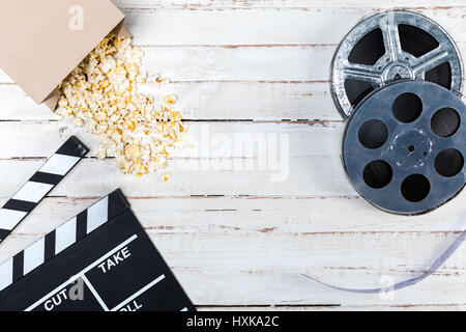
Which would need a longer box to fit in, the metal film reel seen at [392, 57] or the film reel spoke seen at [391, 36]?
The metal film reel
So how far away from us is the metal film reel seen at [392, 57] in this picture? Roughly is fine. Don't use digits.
Eight hundred forty-four millimetres
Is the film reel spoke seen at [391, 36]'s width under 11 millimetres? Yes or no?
No
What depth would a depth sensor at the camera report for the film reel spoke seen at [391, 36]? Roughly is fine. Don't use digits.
Eight hundred forty-seven millimetres
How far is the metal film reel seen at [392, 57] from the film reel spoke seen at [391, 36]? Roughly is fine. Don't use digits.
Twenty-eight millimetres
